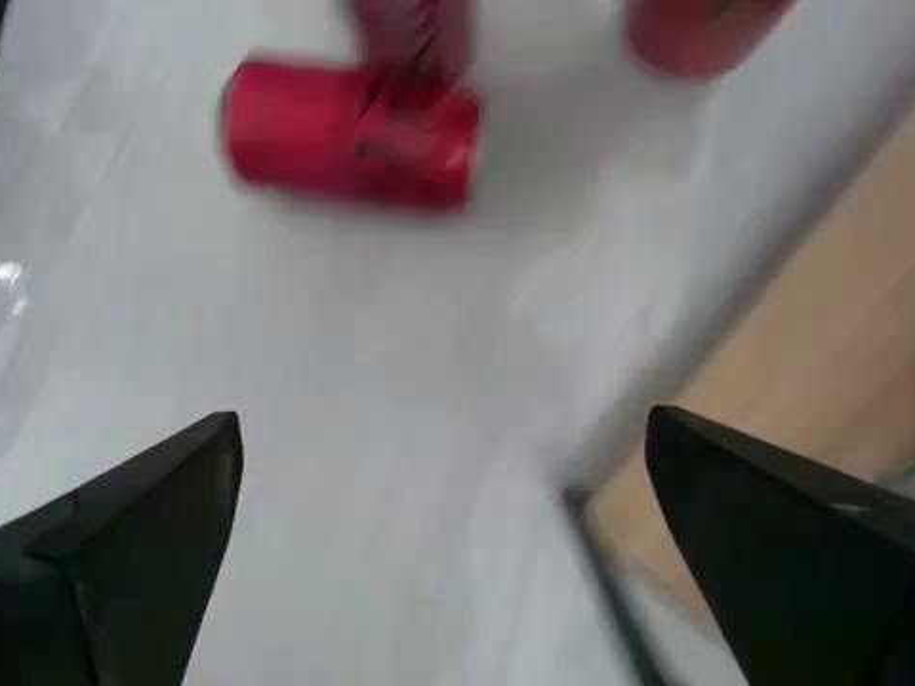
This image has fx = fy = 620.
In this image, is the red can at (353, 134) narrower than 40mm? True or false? false
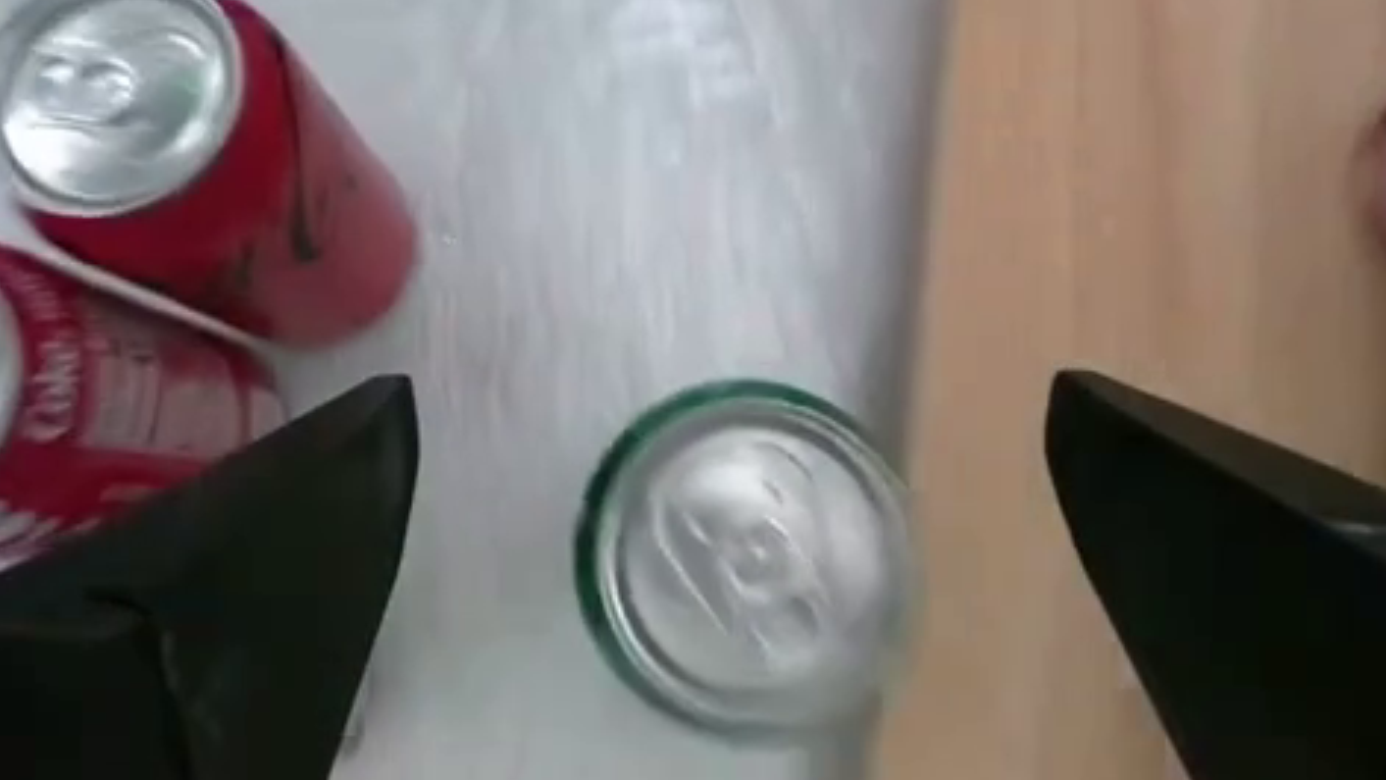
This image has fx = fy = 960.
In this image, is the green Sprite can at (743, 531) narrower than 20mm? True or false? false
